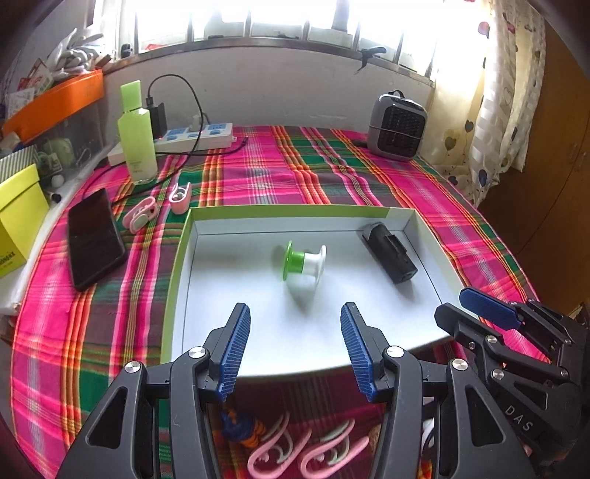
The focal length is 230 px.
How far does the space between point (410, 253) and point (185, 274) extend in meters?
0.228

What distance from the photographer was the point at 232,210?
0.199 meters

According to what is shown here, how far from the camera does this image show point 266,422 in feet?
0.381

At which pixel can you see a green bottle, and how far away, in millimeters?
(135,135), 217 millimeters

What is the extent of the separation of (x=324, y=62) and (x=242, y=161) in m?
0.378

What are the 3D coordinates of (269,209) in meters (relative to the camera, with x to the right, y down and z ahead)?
(-0.023, -0.038, 0.204)

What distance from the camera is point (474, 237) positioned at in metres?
0.277

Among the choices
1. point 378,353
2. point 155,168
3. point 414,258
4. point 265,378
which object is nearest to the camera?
point 378,353

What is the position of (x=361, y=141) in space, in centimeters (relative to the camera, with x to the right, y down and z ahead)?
(14.7, -23.7, 43.8)

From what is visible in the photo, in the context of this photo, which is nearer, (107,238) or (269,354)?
(269,354)

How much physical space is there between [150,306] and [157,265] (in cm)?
4.4

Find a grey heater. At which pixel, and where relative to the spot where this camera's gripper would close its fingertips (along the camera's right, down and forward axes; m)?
(398, 127), offset (0.199, -0.269, 0.224)

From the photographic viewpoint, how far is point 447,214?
303 mm

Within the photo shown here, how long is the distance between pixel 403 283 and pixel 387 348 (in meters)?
0.146

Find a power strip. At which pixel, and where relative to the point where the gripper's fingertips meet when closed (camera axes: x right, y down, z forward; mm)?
(195, 135), offset (-174, -238, 206)

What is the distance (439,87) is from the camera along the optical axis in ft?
1.516

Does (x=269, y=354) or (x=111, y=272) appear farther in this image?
(x=111, y=272)

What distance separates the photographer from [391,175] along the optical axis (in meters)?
0.359

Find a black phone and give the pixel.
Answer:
(94, 236)

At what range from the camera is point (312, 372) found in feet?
0.393

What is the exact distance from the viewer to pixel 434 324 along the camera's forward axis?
174 millimetres
